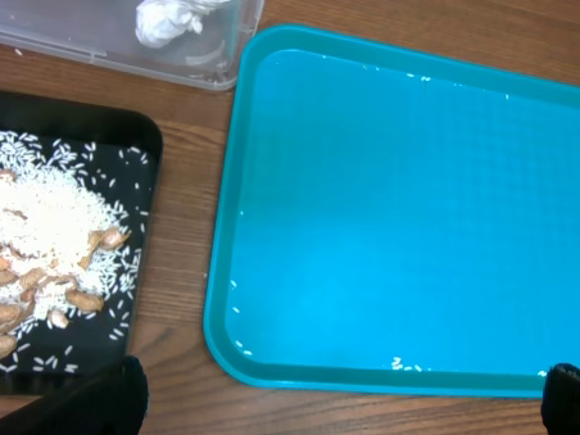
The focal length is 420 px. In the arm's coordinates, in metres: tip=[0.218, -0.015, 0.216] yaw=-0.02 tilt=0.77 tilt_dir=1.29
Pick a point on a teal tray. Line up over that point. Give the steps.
Teal tray: pixel (438, 261)
Spot straight below the gripper: (268, 361)
Offset right in the picture ≈ 0.138 m
Offset up in the picture ≈ 0.082 m
Picture right, in the arm's axes = (cos(yaw), sin(yaw)) = (cos(-0.02), sin(-0.02)) = (1.000, -0.020)
Picture up, in the arm's axes = (-sin(yaw), cos(yaw)) = (0.020, 1.000)
Move = offset right × picture right + offset up × picture up = 0.138 × (1.000, -0.020) + 0.082 × (0.020, 1.000) = (0.140, 0.079) m
Goal = tip + move = (0.218, -0.015) + (0.140, 0.079) = (0.358, 0.064) m
Length of the move = √(0.140² + 0.079²) = 0.161 m
Already lined up (within 0.02 m)? 0.161 ≥ 0.02, so no
